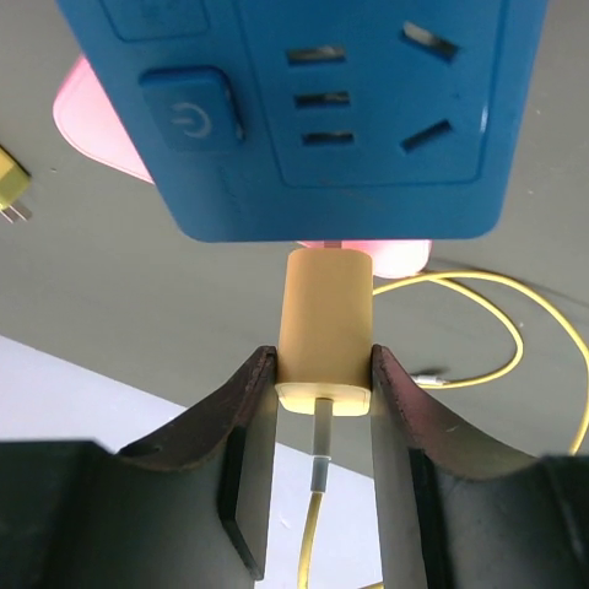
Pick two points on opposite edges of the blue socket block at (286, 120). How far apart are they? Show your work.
Real span ≈ 5.4 cm
Edge pixels: (123, 120), (519, 120)
Span in pixels = 519 - 123 = 396 px
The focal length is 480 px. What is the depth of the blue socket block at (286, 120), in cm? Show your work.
Depth = focal length * real span / span in pixels = 480 * 5.4 / 396 = 6.5 cm
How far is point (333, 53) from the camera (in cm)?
5.6
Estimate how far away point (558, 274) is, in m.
0.206
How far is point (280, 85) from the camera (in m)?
0.060
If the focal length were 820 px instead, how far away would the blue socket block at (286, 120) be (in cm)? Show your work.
Depth = focal length * real span / span in pixels = 820 * 5.4 / 396 = 11.2 cm
